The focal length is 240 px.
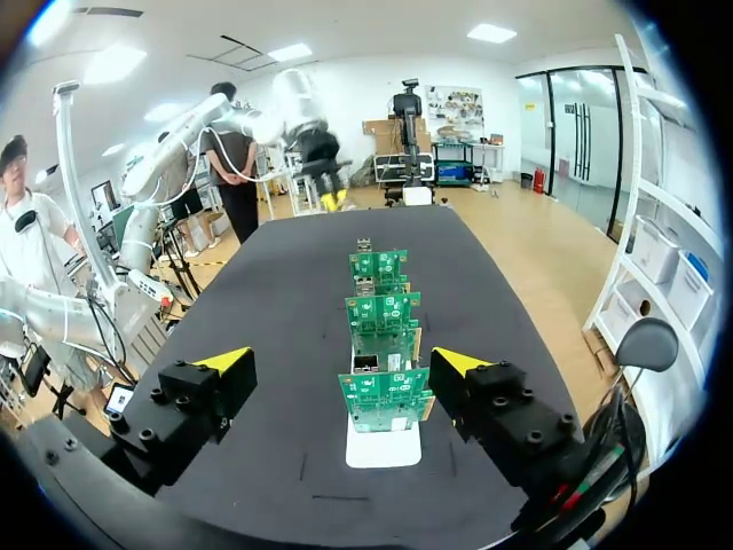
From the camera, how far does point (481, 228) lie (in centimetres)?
220.8

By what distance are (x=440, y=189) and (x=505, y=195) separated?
3.499 feet

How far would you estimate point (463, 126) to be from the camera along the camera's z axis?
3378 mm

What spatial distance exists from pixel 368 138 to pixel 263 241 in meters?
3.606

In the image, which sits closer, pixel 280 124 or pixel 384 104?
pixel 280 124

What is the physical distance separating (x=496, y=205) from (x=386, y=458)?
3322 mm

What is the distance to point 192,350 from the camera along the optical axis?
0.354 m

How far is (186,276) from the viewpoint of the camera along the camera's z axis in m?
1.794

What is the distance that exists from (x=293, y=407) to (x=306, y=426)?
0.111ft

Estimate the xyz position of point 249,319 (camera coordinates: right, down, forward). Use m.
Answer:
(-0.192, 0.096, 0.418)

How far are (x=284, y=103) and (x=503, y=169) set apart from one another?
4725 mm

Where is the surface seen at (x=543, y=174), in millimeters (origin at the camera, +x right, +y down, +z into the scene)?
(3391, -1644, 3030)

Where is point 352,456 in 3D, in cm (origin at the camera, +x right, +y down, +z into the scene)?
(0.1, 19.9, 19.7)

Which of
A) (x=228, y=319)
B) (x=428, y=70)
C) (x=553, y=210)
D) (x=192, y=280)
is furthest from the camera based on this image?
(x=428, y=70)

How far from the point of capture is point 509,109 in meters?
3.041

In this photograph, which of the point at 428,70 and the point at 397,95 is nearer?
the point at 397,95

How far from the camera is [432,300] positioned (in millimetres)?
401

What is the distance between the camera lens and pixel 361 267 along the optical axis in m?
0.274

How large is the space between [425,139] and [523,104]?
7.989 feet

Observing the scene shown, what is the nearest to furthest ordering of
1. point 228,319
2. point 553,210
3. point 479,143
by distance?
point 228,319
point 553,210
point 479,143

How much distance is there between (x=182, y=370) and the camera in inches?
2.61

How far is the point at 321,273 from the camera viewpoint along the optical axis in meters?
0.523

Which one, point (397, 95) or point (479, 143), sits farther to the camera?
point (479, 143)
